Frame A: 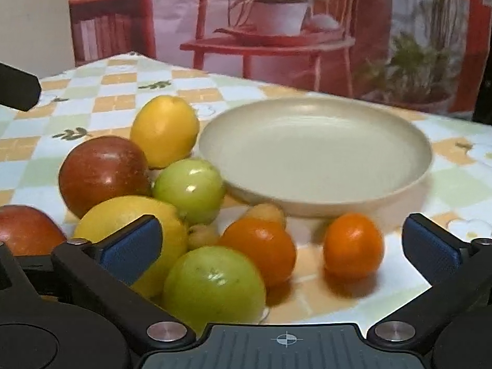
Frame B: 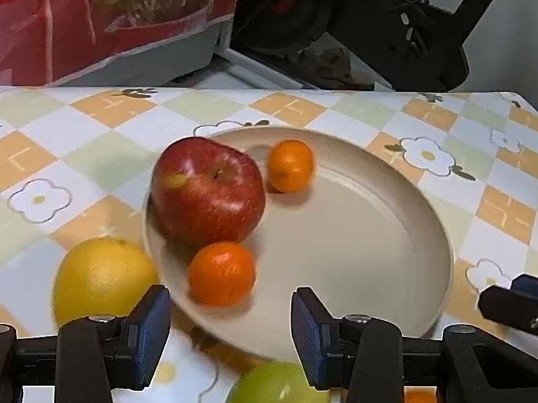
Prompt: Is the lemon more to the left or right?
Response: left

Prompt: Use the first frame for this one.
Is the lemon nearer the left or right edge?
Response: left

